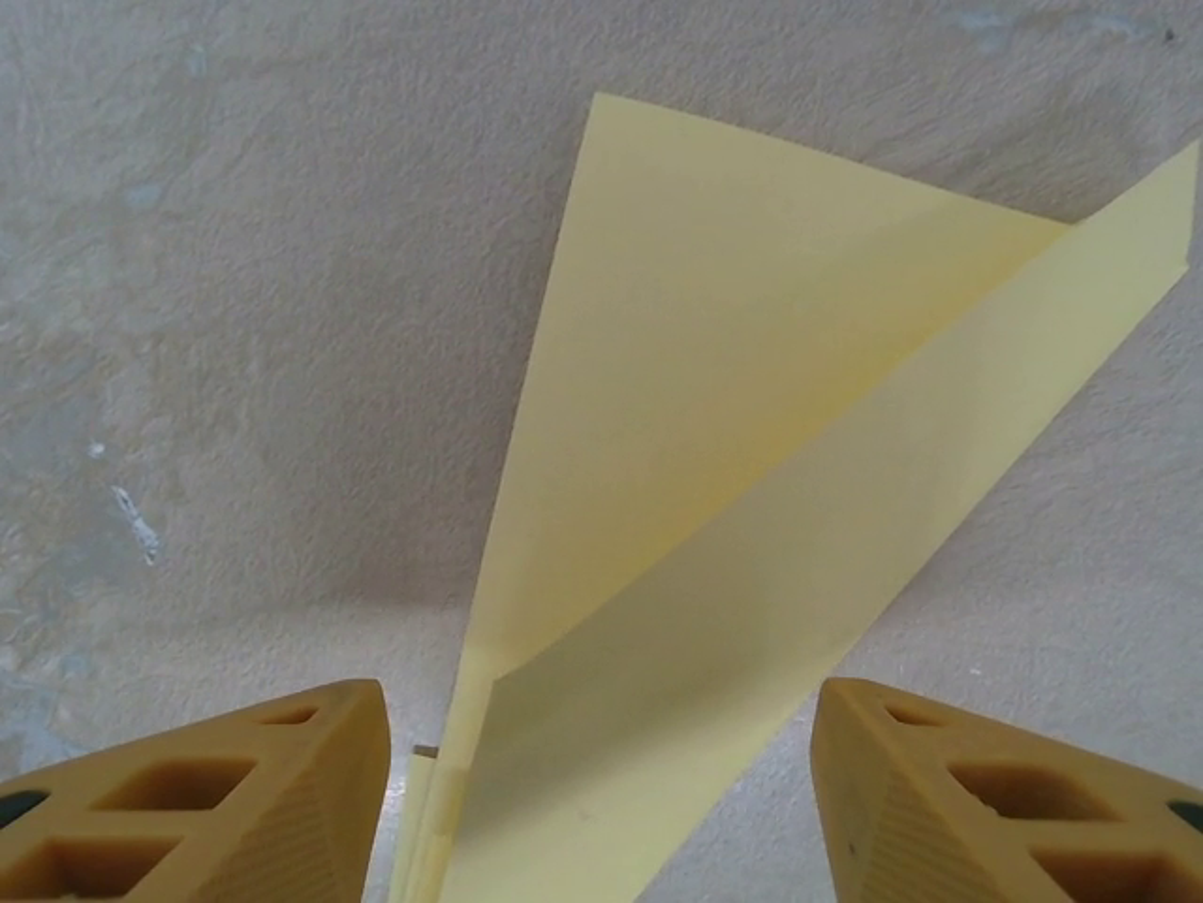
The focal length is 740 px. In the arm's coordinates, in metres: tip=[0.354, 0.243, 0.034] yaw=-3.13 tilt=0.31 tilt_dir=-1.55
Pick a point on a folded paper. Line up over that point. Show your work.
Folded paper: pixel (752, 471)
Spot straight below the gripper: (603, 692)
Gap right in the image ≈ 0.021 m
Gap up in the image ≈ 0.028 m
Image right, in the arm's axes = (cos(yaw), sin(yaw)) = (cos(-3.13), sin(-3.13)) = (-1.000, -0.012)
Image up, in the arm's axes = (-sin(yaw), cos(yaw)) = (0.012, -1.000)
Move = gap right * image right + gap up * image up = 0.021 * (-1.000, -0.012) + 0.028 * (0.012, -1.000) = (-0.021, -0.028) m
Goal = tip + move = (0.354, 0.243) + (-0.021, -0.028) = (0.333, 0.215) m
Length of the move = sqrt((-0.021)^2 + (-0.028)^2) = 0.035 m
Lined up before moving (within 0.02 m)? 0.035 >= 0.02, so no
